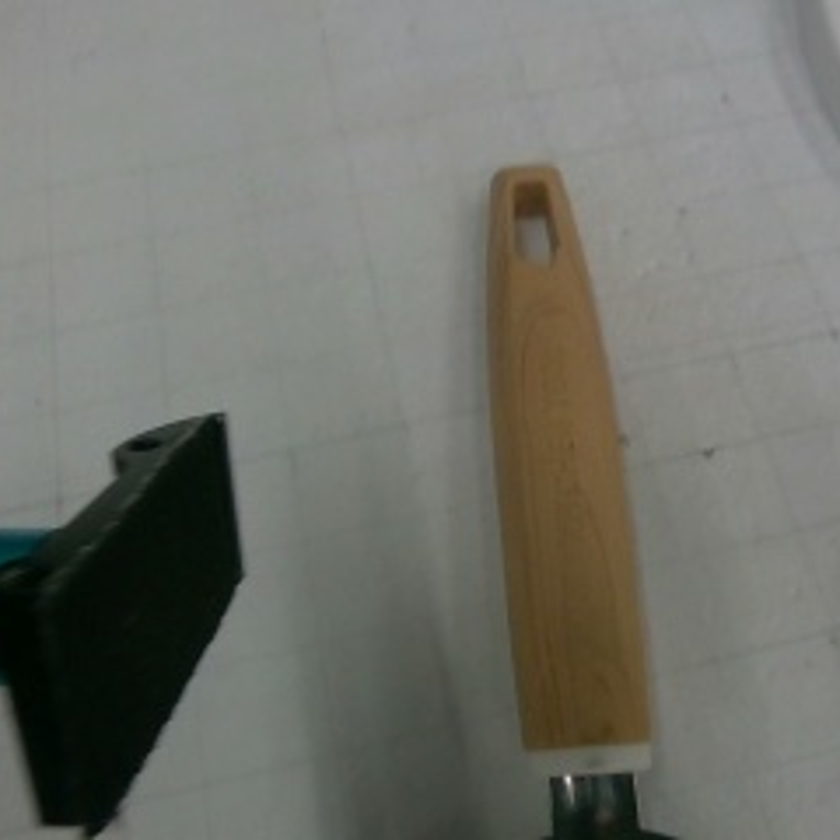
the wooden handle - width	2.2 centimeters.
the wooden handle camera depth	13.5 centimeters.
